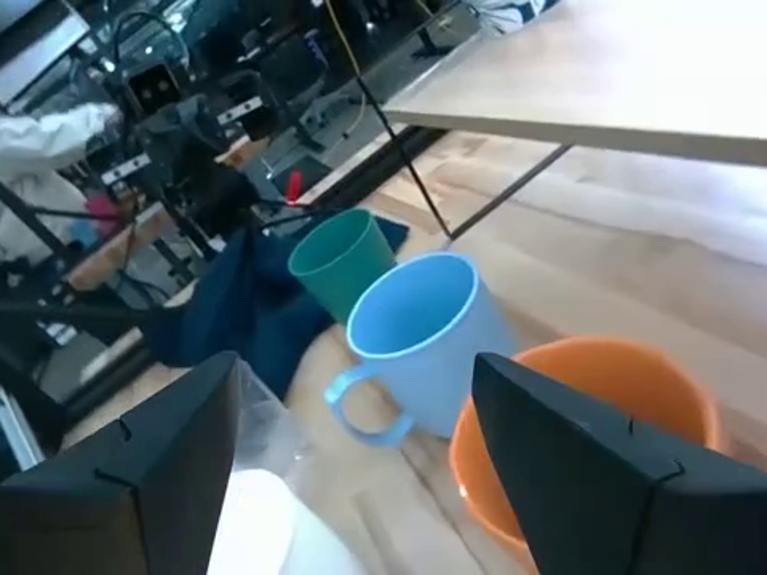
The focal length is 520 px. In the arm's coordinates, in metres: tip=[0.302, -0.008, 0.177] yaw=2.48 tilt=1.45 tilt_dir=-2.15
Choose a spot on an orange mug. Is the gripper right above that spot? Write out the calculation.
Orange mug: at (596, 364)
Spot straight below the gripper: below the picture
Gap right in the picture: about 0.049 m
Gap up in the picture: about 0.077 m
Picture right, in the arm's axes = (cos(yaw), sin(yaw)) = (cos(2.48), sin(2.48)) = (-0.789, 0.614)
Picture up, in the arm's axes = (-sin(yaw), cos(yaw)) = (-0.614, -0.789)
Move = gap right * picture right + gap up * picture up = 0.049 * (-0.789, 0.614) + 0.077 * (-0.614, -0.789) = (-0.086, -0.031) m
Goal = tip + move = (0.302, -0.008) + (-0.086, -0.031) = (0.216, -0.039) m
Length of the move = sqrt((-0.086)^2 + (-0.031)^2) = 0.091 m
Lined up (within 0.02 m)? 0.091 >= 0.02, so no
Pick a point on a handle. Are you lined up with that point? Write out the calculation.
Handle: at (385, 438)
Spot straight below the gripper: below the picture
Gap right in the picture: about -0.073 m
Gap up in the picture: about 0.152 m
Picture right, in the arm's axes = (cos(yaw), sin(yaw)) = (cos(2.48), sin(2.48)) = (-0.789, 0.614)
Picture up, in the arm's axes = (-sin(yaw), cos(yaw)) = (-0.614, -0.789)
Move = gap right * picture right + gap up * picture up = -0.073 * (-0.789, 0.614) + 0.152 * (-0.614, -0.789) = (-0.036, -0.165) m
Goal = tip + move = (0.302, -0.008) + (-0.036, -0.165) = (0.266, -0.173) m
Length of the move = sqrt((-0.036)^2 + (-0.165)^2) = 0.169 m
Lined up (within 0.02 m)? 0.169 >= 0.02, so no
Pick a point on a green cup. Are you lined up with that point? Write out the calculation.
Green cup: at (336, 273)
Spot straight below the gripper: below the picture
Gap right in the picture: about -0.061 m
Gap up in the picture: about 0.253 m
Picture right, in the arm's axes = (cos(yaw), sin(yaw)) = (cos(2.48), sin(2.48)) = (-0.789, 0.614)
Picture up, in the arm's axes = (-sin(yaw), cos(yaw)) = (-0.614, -0.789)
Move = gap right * picture right + gap up * picture up = -0.061 * (-0.789, 0.614) + 0.253 * (-0.614, -0.789) = (-0.107, -0.237) m
Goal = tip + move = (0.302, -0.008) + (-0.107, -0.237) = (0.195, -0.245) m
Length of the move = sqrt((-0.107)^2 + (-0.237)^2) = 0.260 m
Lined up (within 0.02 m)? 0.260 >= 0.02, so no
